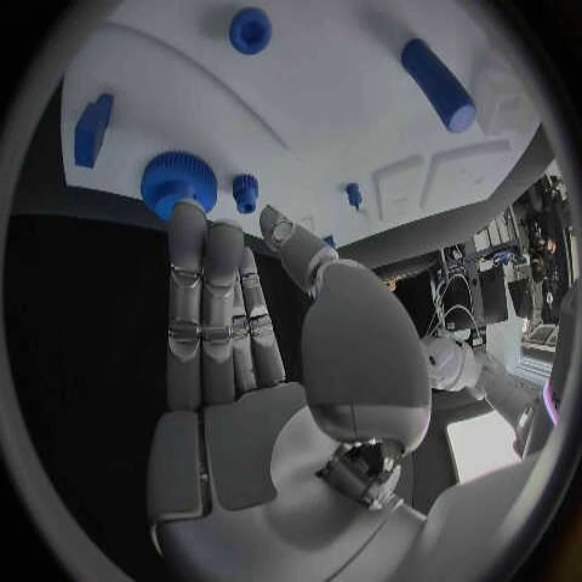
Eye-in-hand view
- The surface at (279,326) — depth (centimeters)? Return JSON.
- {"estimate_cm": 90.6}
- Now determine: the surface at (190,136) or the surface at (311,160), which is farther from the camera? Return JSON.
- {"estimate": "surface at (311,160)"}
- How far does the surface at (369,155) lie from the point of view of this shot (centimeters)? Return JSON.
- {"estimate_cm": 10.7}
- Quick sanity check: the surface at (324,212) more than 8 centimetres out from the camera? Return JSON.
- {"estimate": true}
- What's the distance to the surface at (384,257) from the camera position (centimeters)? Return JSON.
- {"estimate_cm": 48.7}
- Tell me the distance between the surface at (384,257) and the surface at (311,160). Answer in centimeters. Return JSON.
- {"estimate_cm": 48.6}
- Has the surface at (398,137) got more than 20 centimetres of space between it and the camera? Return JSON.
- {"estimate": false}
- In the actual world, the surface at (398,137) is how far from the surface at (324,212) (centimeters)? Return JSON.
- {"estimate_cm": 11.1}
